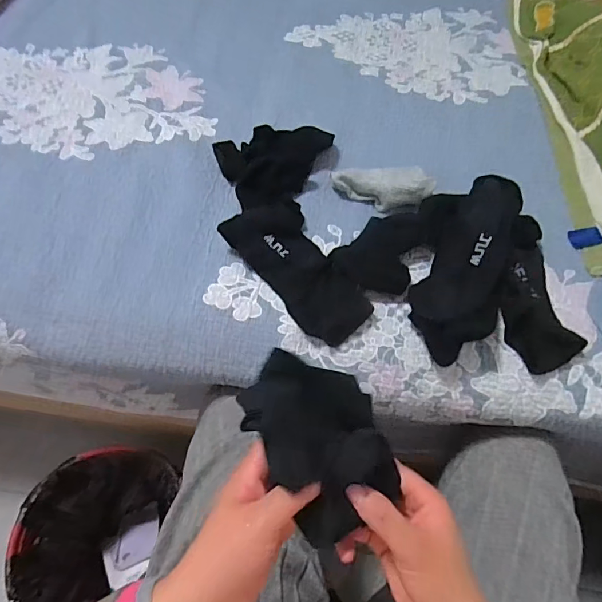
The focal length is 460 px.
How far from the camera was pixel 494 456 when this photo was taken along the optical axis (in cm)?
49.9

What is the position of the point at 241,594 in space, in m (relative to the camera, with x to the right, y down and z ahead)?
(-0.037, 0.181, 0.283)

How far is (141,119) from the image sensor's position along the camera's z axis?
673mm

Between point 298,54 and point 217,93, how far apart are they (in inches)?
6.51

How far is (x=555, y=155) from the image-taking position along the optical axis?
638mm

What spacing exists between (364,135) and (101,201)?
37.6 centimetres

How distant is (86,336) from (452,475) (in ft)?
1.451

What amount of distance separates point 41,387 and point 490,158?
701 millimetres

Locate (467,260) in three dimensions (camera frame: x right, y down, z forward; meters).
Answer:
(0.181, -0.044, 0.495)

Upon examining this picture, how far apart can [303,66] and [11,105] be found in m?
0.450

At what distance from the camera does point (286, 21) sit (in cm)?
82.1

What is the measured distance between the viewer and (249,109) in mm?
689

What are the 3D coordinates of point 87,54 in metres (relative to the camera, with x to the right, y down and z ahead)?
(-0.356, -0.411, 0.760)

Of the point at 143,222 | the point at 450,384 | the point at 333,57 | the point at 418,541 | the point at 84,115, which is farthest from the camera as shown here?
the point at 333,57

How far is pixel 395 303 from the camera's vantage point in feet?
1.652

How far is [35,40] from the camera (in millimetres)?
766

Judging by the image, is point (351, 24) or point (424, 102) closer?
point (424, 102)

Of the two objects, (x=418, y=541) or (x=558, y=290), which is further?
(x=558, y=290)

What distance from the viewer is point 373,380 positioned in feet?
1.594

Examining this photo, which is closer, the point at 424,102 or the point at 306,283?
the point at 306,283

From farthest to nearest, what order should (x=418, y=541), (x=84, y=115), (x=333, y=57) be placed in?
(x=333, y=57) → (x=84, y=115) → (x=418, y=541)

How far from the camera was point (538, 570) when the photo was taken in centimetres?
43.6

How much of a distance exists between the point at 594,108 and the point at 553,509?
538 mm
